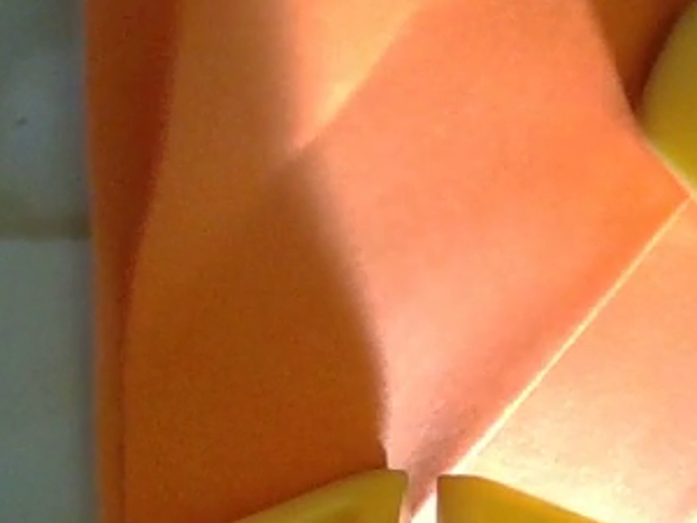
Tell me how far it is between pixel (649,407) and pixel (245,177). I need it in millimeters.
72 mm
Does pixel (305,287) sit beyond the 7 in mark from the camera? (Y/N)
N
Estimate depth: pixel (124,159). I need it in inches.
2.5 in
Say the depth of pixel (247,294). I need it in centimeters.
7.5 cm
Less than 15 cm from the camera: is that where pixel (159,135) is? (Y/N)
Y
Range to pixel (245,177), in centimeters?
7.0 cm
